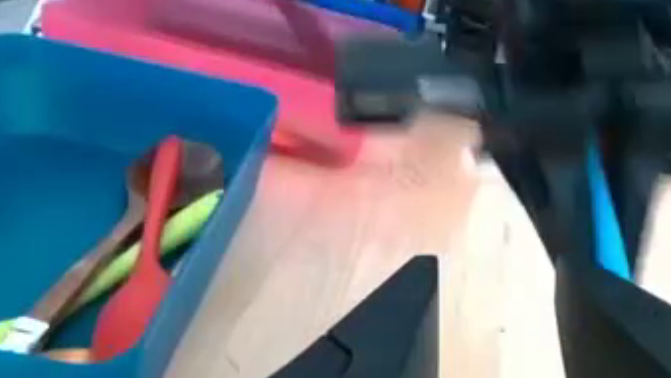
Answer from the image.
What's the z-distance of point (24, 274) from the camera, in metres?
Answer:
About 0.351 m.
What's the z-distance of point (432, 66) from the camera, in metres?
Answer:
About 0.220 m.
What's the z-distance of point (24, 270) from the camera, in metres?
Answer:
About 0.353 m.
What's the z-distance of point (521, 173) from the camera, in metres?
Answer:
About 0.231 m.
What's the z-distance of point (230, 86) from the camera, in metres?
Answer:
About 0.430 m.
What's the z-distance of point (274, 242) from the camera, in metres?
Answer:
About 0.408 m.
